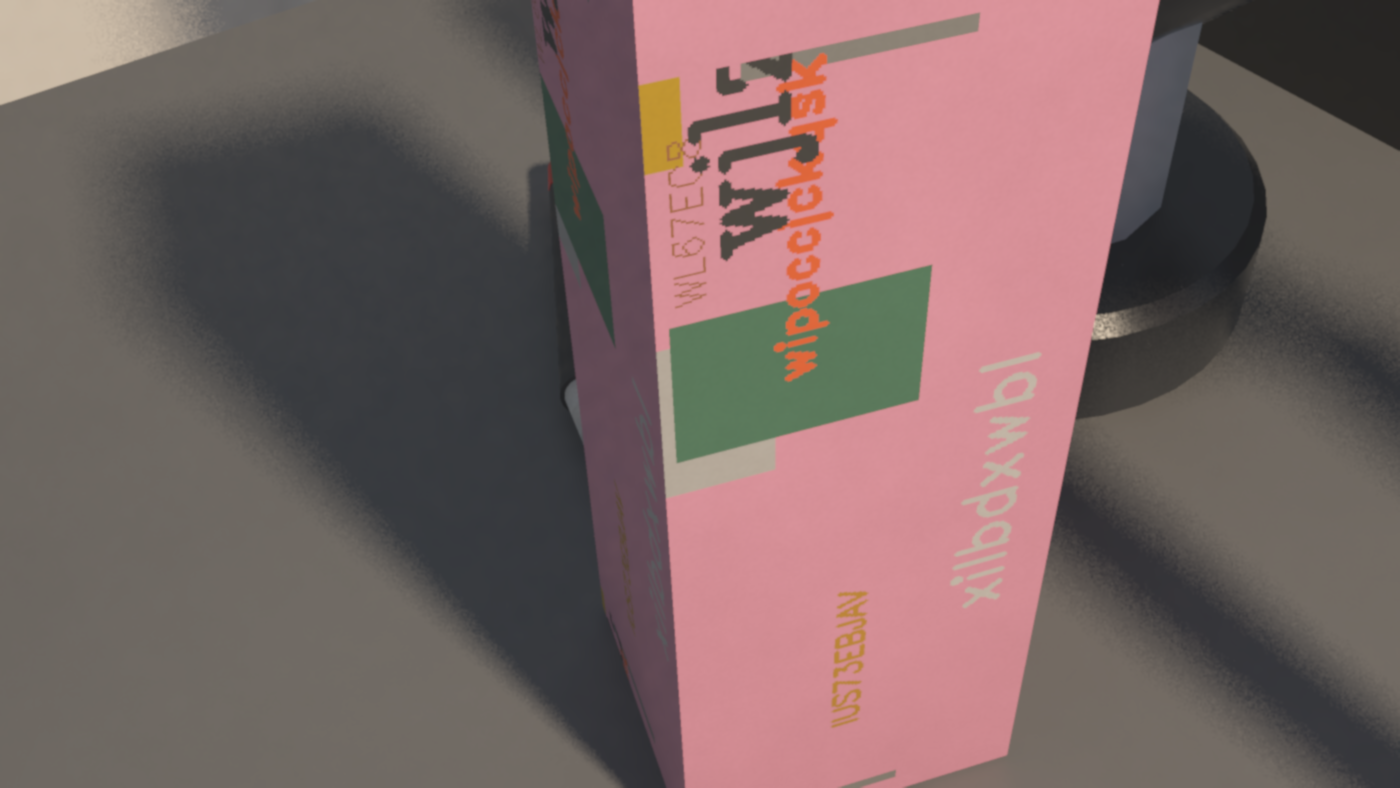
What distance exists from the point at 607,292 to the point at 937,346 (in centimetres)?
5.1

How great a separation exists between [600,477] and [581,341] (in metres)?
0.033

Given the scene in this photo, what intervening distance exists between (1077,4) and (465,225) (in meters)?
0.281

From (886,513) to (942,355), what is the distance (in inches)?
1.37

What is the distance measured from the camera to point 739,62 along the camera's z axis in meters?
0.195

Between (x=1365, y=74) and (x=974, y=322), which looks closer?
(x=974, y=322)

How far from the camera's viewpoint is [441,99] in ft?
1.652

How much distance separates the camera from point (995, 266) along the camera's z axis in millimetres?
234

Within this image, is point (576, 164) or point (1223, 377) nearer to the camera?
point (576, 164)

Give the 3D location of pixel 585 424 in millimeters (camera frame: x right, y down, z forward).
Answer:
(-22, 6, 319)

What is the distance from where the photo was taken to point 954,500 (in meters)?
0.271

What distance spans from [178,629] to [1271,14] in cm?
35.0

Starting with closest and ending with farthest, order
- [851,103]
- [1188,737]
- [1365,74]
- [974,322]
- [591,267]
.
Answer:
[851,103] < [974,322] < [591,267] < [1188,737] < [1365,74]

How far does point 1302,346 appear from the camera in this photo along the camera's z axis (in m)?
0.420

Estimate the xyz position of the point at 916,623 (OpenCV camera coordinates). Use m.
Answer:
(0.039, 0.041, 0.293)

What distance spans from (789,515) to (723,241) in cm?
6.1

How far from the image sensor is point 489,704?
0.352 metres

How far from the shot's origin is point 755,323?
8.92 inches

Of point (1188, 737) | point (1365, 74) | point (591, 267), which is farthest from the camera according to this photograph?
point (1365, 74)

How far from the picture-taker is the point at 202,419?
1.354 feet

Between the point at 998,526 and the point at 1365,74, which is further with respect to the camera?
the point at 1365,74

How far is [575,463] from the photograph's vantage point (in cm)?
39.9

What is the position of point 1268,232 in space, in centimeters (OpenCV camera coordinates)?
(15.6, -4.4, 45.0)
